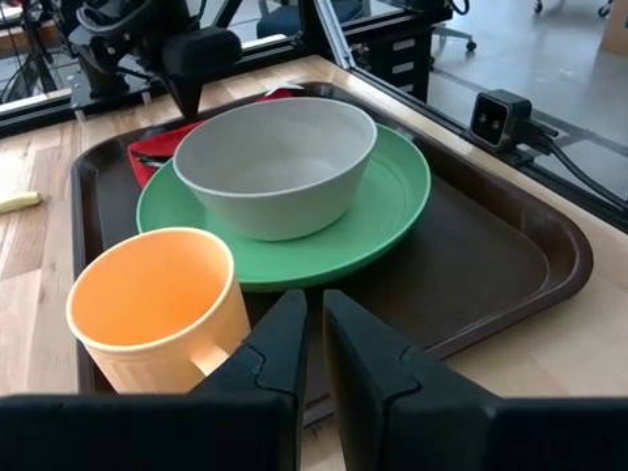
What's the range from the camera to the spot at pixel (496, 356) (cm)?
Roughly 26.9 cm.

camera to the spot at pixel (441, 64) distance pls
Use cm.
Roughly 293.7 cm.

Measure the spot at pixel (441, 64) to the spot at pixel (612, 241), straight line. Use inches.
Roughly 114.8 in.

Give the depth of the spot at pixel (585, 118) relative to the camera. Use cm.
Roughly 215.8 cm.

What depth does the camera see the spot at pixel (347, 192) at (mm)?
Roughly 350 mm.

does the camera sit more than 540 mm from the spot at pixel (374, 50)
Yep.

